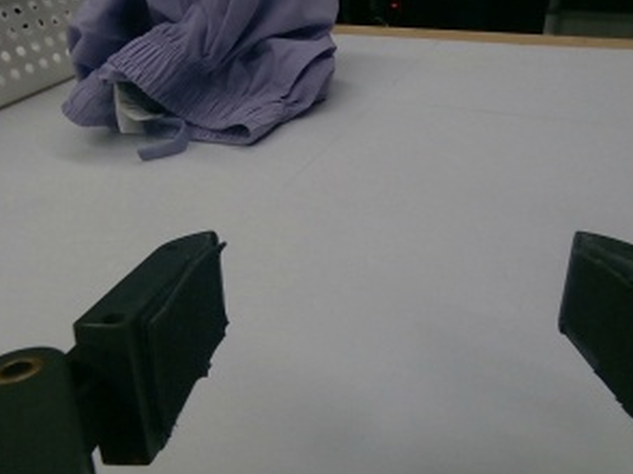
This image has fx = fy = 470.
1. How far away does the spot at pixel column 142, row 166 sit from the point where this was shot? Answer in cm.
I'd estimate 31.6 centimetres.
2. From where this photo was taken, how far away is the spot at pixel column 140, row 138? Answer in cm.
Its depth is about 34.9 centimetres.
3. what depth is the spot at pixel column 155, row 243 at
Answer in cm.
It's about 24.7 centimetres away.
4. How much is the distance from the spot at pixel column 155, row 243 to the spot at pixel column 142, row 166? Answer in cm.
Approximately 9.0 centimetres.
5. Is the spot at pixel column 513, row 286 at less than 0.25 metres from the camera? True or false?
true
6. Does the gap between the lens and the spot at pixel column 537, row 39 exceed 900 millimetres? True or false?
false
